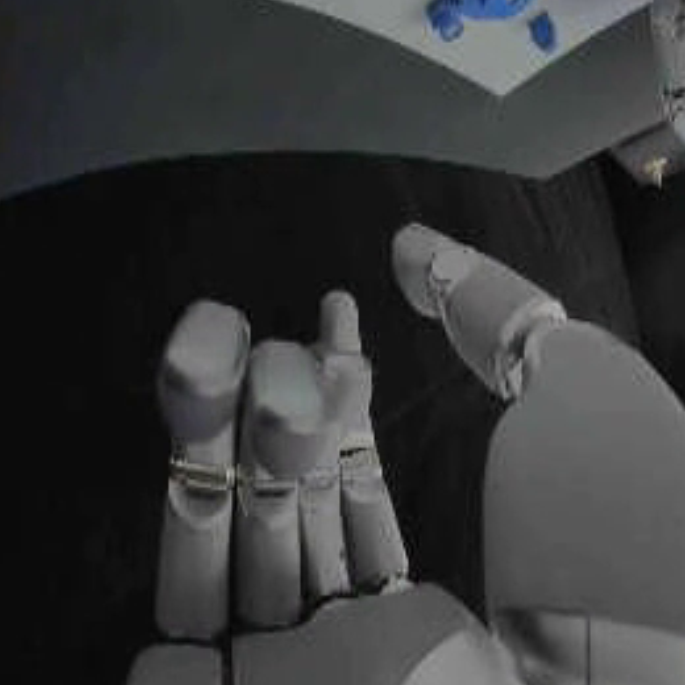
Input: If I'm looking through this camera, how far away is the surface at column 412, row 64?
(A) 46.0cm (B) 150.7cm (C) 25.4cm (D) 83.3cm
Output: C
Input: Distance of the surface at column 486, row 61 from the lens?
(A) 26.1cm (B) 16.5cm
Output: A
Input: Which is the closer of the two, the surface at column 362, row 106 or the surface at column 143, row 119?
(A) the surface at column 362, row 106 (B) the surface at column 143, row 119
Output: B
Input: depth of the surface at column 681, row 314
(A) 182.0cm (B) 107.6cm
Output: A
